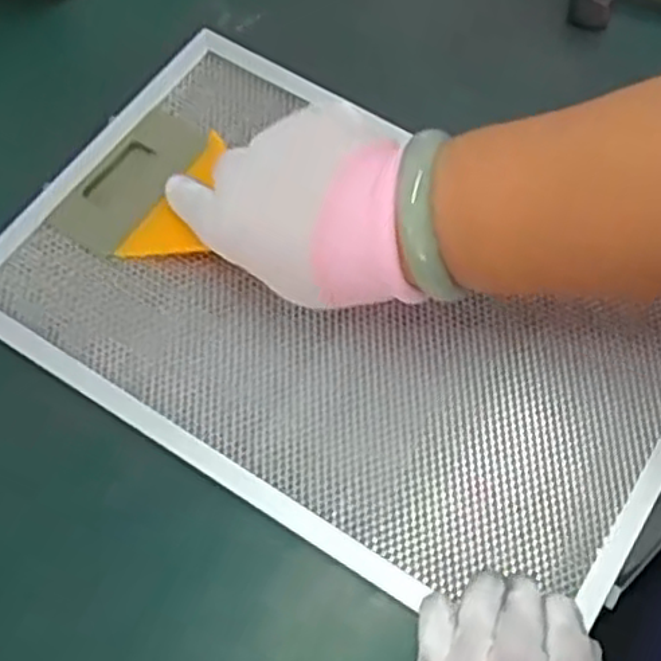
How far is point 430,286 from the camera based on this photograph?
35.5cm

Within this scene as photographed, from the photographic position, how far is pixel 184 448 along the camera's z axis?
0.390 metres

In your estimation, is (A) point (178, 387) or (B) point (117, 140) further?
(B) point (117, 140)

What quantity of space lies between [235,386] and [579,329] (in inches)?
6.54

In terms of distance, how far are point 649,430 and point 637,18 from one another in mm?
259

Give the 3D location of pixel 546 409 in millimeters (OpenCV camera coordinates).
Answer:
(102, 37, 385)

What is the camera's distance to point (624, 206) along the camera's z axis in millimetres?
289

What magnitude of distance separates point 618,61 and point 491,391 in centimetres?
24.9

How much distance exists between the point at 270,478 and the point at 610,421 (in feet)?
0.526

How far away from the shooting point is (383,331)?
1.313ft

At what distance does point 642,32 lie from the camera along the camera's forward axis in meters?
0.489

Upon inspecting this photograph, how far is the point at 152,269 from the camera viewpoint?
1.401 feet

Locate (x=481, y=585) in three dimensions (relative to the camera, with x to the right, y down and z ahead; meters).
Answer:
(0.063, 0.106, 0.336)

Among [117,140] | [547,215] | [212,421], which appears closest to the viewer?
[547,215]

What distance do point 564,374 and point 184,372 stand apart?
0.594 ft

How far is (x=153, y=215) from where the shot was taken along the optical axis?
1.436 feet

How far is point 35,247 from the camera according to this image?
0.445 metres

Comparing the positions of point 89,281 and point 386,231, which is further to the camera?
point 89,281

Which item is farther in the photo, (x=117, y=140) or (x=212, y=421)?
(x=117, y=140)

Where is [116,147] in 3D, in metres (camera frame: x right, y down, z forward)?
(-0.113, -0.097, 0.467)

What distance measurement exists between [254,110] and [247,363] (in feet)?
0.495

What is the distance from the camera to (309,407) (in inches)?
15.52

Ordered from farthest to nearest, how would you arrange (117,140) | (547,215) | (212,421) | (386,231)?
(117,140), (212,421), (386,231), (547,215)
